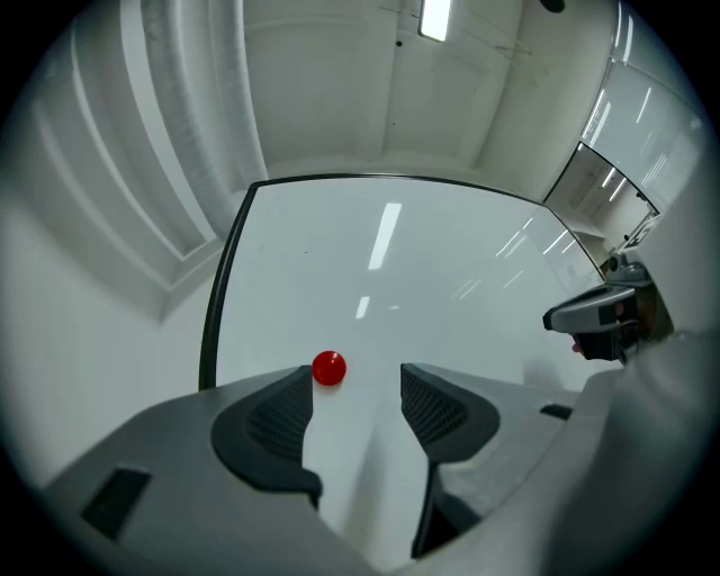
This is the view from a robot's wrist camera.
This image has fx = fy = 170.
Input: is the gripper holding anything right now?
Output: No, the jaws are open and there's nothing gripped between them.
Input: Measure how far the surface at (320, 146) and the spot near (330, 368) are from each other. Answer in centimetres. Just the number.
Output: 210.5
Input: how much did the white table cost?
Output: Can't tell what the table cost from a photo.
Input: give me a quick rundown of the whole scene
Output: A wrist camera looks past two open dark-tipped jaws at a glossy white tabletop with a dark edge, with a small round red object near the left jaw. Another gripper-like device is off to the right. The room around it has pale walls and bright ceiling lights reflecting off the table.
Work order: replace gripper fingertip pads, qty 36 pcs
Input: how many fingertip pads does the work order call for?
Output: 36 pcs
